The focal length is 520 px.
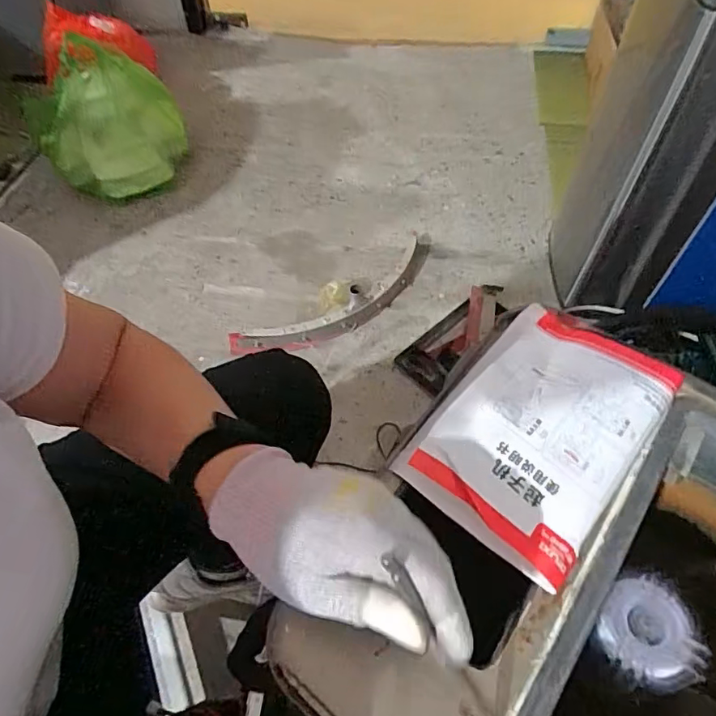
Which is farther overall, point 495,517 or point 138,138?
point 138,138

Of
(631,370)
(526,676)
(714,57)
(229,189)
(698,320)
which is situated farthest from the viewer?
(229,189)

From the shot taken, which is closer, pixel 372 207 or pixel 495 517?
pixel 495 517

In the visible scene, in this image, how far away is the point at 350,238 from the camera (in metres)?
1.380

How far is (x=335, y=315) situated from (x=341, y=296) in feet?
0.324

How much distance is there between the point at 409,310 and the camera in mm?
1237

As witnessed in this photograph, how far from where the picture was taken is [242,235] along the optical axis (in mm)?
1387

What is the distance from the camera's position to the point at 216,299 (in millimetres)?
1312

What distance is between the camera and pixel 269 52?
1.911 m

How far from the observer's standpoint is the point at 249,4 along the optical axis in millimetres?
2286

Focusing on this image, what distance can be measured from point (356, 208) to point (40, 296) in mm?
1234

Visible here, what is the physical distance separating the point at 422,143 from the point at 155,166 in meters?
0.763

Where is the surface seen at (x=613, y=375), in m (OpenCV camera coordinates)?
(0.204, 0.014, 0.415)

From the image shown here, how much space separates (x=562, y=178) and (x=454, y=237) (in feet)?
1.182

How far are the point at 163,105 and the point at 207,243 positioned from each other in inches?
17.74

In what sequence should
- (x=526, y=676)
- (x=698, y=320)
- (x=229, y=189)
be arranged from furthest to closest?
(x=229, y=189)
(x=698, y=320)
(x=526, y=676)

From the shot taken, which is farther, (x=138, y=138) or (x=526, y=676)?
(x=138, y=138)

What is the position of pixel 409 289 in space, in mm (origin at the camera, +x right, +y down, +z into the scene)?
(125, -167, 1267)

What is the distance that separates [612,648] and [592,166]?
4.343 feet

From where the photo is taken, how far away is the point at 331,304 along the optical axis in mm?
1203

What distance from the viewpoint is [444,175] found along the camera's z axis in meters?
1.551

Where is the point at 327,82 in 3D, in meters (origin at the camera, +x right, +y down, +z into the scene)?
(-0.109, -0.988, 1.863)

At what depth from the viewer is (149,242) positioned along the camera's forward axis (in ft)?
4.553
